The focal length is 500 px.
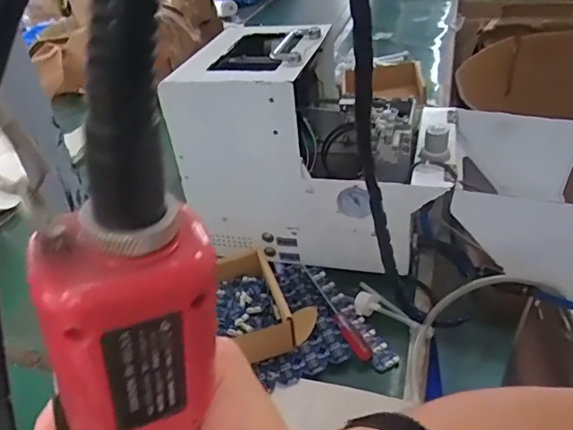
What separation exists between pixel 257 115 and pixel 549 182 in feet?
1.786

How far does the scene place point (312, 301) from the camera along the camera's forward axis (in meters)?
0.629

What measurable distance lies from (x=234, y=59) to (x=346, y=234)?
0.265 m

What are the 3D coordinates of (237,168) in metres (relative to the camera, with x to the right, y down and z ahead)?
(-0.060, -0.058, 0.625)

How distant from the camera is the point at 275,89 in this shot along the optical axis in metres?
0.535

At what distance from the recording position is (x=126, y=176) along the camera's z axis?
105 mm

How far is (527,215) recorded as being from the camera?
561 mm

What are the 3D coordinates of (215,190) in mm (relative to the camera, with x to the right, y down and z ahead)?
(-92, -32, 652)

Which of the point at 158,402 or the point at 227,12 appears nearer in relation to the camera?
the point at 158,402

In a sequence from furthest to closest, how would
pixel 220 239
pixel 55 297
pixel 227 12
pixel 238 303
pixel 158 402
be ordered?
1. pixel 227 12
2. pixel 220 239
3. pixel 238 303
4. pixel 158 402
5. pixel 55 297

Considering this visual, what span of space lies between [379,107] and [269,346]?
1.072 feet

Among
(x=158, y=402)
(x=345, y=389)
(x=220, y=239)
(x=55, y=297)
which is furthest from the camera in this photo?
(x=220, y=239)

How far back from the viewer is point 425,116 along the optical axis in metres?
0.708

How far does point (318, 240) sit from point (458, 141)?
26.8cm

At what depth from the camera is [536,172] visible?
31.96 inches

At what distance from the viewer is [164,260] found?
10.7cm

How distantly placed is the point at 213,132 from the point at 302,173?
0.116 m

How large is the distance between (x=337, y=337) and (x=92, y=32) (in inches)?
20.77

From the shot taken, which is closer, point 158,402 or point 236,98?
point 158,402

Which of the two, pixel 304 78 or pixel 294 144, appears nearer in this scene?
pixel 294 144

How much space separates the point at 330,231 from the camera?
64.4 centimetres

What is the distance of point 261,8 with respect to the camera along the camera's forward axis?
1.898m

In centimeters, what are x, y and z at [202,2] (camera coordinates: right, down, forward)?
(-22.6, -57.0, 134.7)
